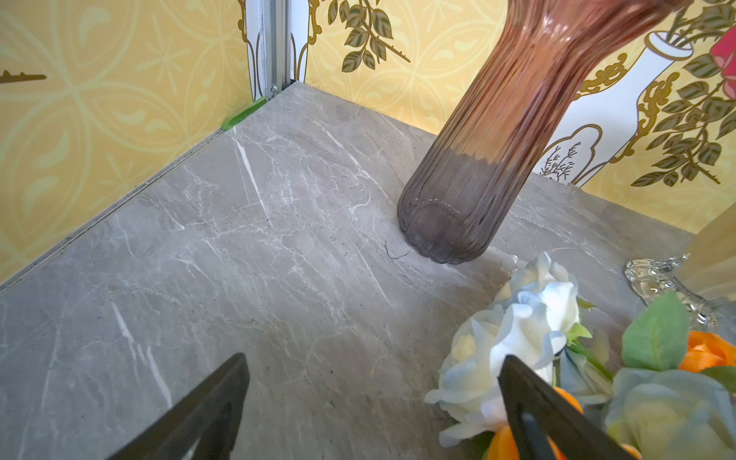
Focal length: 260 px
- How far are the pincers' tips from the soft cream bloom at (496, 334)? In centimetres, please. Just the number.
= 8.6
